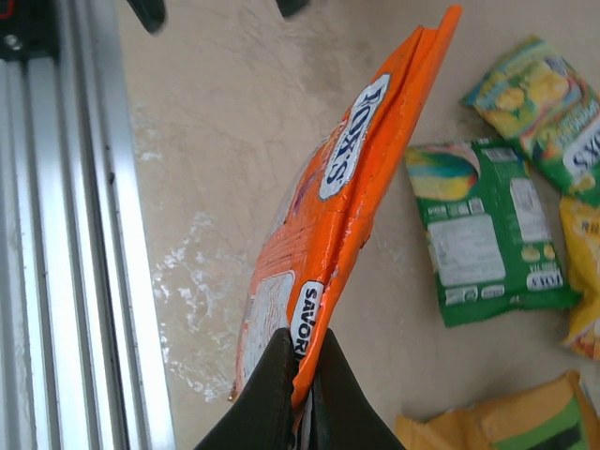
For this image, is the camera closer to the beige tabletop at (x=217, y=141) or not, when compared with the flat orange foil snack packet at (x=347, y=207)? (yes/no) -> No
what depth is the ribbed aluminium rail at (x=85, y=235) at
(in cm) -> About 33.1 centimetres
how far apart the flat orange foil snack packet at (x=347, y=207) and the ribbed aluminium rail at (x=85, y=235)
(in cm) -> About 31.9 centimetres
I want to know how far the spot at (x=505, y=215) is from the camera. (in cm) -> About 33.4 centimetres
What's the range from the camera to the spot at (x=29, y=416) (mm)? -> About 297 millimetres
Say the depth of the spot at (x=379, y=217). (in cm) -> About 35.5 centimetres
